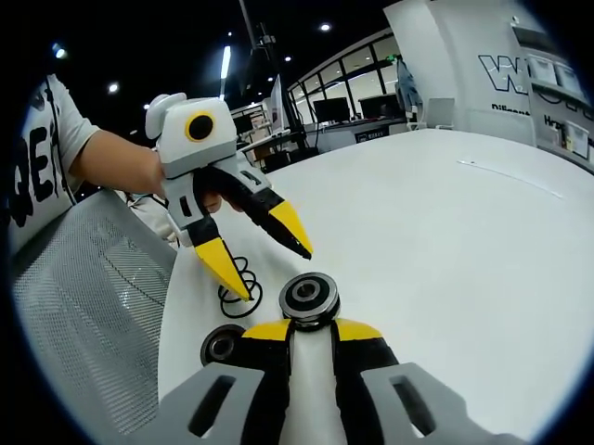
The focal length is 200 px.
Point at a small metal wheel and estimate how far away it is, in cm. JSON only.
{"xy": [308, 300], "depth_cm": 12.4}
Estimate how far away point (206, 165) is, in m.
0.166
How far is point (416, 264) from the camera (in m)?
0.146
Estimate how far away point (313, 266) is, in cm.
18.3
